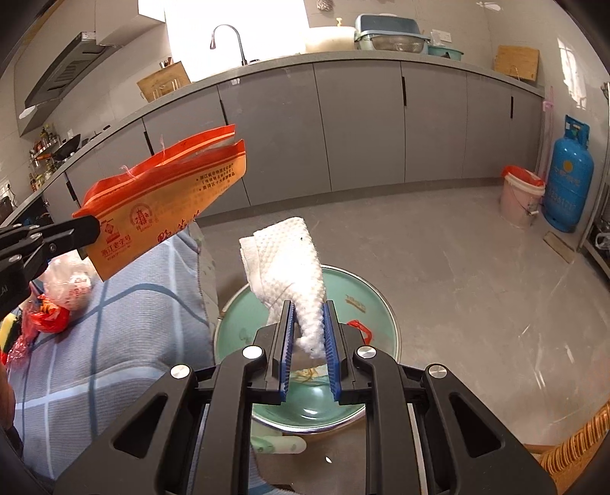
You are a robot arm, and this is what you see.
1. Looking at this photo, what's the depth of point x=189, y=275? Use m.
Somewhere near 0.306 metres.
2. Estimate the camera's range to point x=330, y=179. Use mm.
Maybe 1134 millimetres.
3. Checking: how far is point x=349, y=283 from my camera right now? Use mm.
It's about 311 millimetres away.
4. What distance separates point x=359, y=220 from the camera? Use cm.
108.3 centimetres or so.
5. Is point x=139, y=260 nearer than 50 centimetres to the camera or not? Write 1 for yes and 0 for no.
1
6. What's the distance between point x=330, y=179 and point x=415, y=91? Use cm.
That's roughly 63.4 centimetres.
